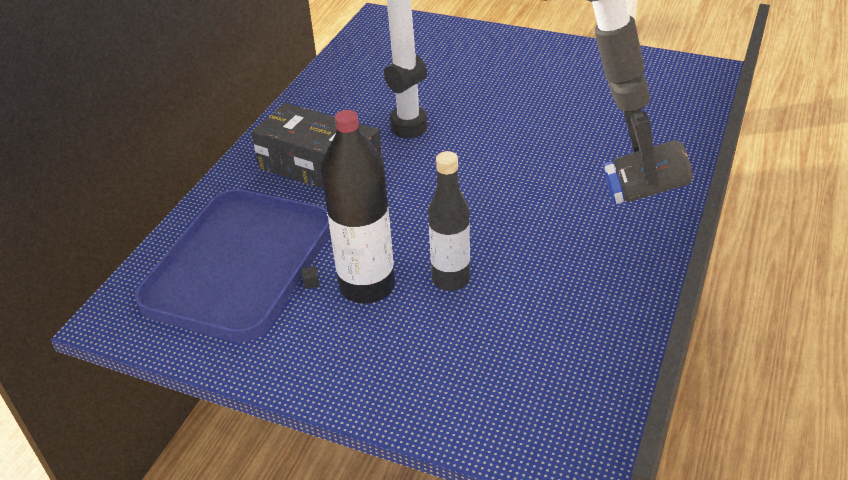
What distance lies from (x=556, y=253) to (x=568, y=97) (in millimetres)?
452

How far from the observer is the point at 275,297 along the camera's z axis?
53.42 inches

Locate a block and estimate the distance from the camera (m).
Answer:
(310, 277), 1.357 m

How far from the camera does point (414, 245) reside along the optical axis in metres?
1.435

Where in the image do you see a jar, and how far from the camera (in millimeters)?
[633,175], 1260 millimeters

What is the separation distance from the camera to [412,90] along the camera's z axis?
1.602 meters

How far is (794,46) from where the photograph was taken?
3.151m

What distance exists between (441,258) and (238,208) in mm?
411

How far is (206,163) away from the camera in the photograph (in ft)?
6.205

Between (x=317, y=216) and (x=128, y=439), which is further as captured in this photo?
(x=128, y=439)

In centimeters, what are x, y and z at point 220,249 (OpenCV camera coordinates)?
(-33.2, 1.6, 144.4)

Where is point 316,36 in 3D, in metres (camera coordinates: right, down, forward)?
(-0.408, -0.773, 3.358)

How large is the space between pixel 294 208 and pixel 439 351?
0.401 meters

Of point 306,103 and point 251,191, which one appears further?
point 306,103

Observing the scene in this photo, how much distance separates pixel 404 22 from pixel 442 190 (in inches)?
16.06

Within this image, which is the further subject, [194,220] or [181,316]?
[194,220]

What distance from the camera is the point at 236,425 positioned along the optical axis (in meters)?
2.032

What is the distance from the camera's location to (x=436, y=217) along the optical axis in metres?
1.266

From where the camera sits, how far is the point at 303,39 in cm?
216.4
